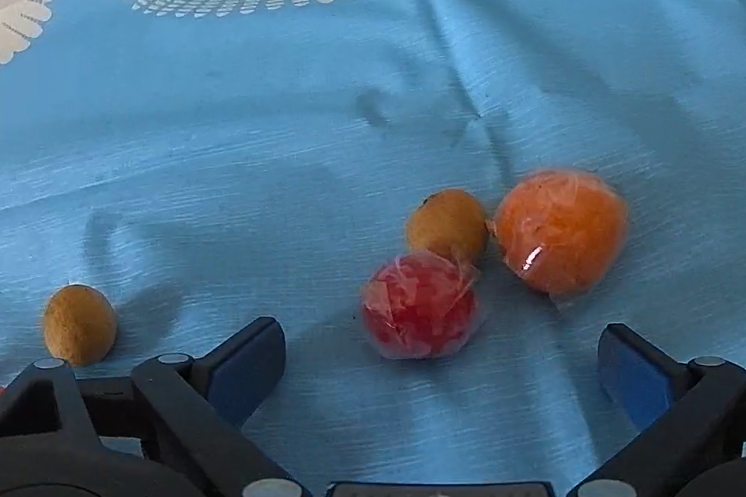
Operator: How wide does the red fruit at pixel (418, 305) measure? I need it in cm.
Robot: Maybe 3 centimeters.
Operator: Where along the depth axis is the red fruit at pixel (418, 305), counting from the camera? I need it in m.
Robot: Roughly 0.14 meters.
